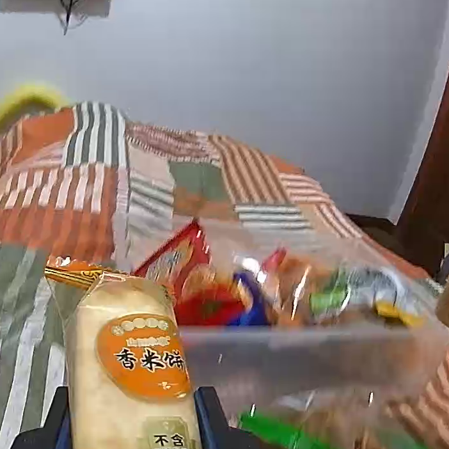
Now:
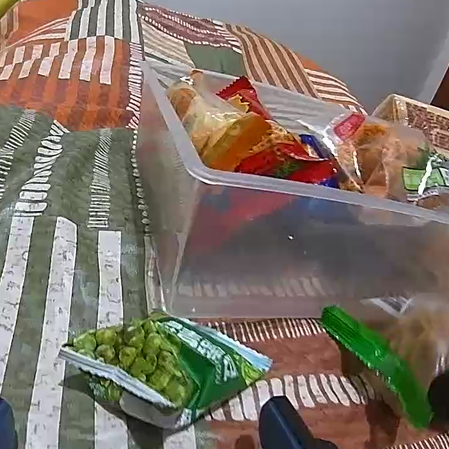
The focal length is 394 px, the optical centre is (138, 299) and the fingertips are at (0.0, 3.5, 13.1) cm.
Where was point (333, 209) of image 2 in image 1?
[248, 340]
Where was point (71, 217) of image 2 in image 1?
[62, 344]
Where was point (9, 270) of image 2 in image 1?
[16, 383]
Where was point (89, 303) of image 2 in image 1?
[75, 409]
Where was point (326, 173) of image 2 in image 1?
[249, 305]
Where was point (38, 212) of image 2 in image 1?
[37, 340]
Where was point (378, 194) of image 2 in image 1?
[292, 317]
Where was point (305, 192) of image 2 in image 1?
[222, 333]
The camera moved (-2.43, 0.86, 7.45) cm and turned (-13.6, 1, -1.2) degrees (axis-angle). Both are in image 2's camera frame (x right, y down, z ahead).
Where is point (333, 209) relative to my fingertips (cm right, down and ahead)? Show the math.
Same point in image 1: (248, 340)
Lens distortion: too large to triangulate
Depth by eye ≈ 12.9 cm
Right of the camera ≈ 7.2 cm
Down from the camera ≈ -3.3 cm
Offset = (right, down, depth) - fingertips = (7.2, -3.3, 12.9) - (0.0, 3.5, 13.1) = (7.2, -6.8, -0.2) cm
Between the fingers? no
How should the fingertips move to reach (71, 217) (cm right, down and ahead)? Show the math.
Same point in image 1: (62, 344)
Lens distortion: too large to triangulate
Depth by eye ≈ 20.1 cm
Right of the camera = (x - centre x) · depth / focal length = (71 - 138) · 20.1 / 394 = -3.4 cm
Down from the camera = (y - centre y) · depth / focal length = (217 - 299) · 20.1 / 394 = -4.2 cm
Offset = (right, down, depth) - fingertips = (-3.4, -4.2, 20.1) - (0.0, 3.5, 13.1) = (-3.4, -7.7, 7.0) cm
Between the fingers? no
